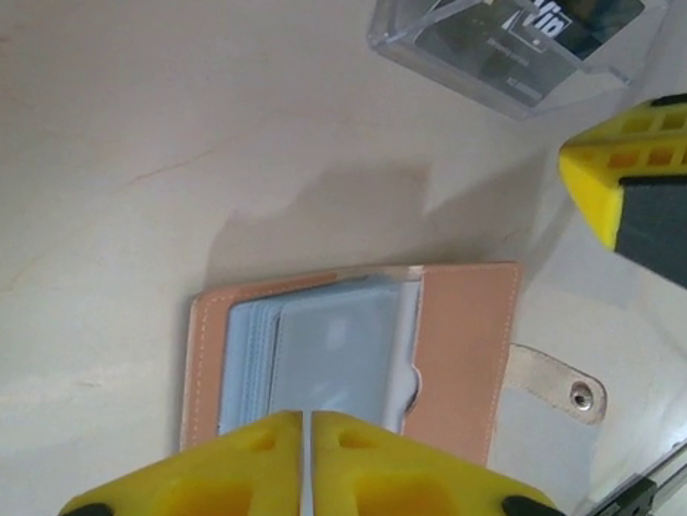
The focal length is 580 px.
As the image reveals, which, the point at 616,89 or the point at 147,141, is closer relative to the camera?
the point at 147,141

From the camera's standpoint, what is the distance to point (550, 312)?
0.339m

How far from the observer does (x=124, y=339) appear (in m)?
0.160

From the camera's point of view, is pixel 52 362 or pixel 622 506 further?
pixel 622 506

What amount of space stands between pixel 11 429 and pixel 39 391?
0.011 metres

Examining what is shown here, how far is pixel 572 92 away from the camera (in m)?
0.295

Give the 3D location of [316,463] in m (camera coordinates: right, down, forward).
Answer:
(-0.003, 0.026, 0.075)

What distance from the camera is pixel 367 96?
7.84 inches

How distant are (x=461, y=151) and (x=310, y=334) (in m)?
0.105

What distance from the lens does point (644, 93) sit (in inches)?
13.96

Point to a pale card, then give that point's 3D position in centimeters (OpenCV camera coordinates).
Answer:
(587,0), at (8.8, -9.3, 21.1)

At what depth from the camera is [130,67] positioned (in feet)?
0.461

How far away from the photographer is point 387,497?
2.93 inches

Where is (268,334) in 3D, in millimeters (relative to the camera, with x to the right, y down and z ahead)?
(-24, 24, 181)

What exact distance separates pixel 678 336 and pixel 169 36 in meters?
0.514

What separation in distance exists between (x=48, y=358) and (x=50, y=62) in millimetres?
74

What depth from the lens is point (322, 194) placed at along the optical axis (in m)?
0.197

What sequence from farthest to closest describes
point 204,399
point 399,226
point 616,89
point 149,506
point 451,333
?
point 616,89 > point 451,333 > point 399,226 > point 204,399 > point 149,506
